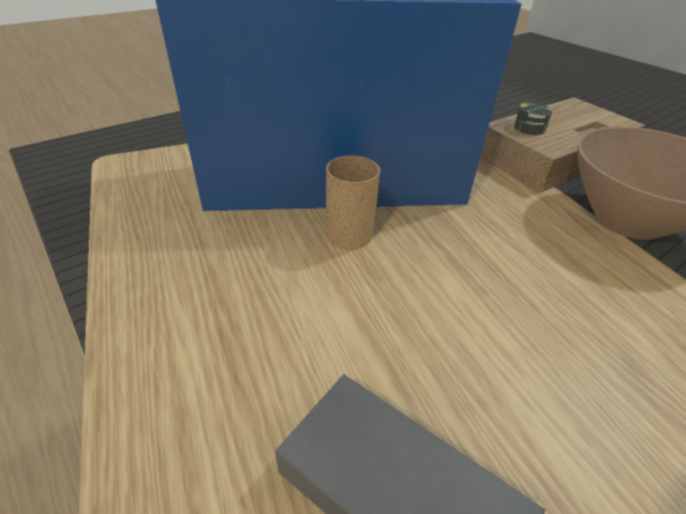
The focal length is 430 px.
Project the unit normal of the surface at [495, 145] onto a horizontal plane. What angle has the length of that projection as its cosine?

0 degrees

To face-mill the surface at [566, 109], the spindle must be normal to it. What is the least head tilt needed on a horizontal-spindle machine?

90 degrees

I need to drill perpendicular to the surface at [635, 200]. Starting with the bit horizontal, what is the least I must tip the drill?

23 degrees

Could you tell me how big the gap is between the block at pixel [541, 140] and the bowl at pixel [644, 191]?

0.6 inches

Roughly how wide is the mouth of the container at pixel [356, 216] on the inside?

1.3 inches

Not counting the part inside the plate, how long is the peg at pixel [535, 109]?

0.7 inches

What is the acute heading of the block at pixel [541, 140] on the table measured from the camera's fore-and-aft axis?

56 degrees

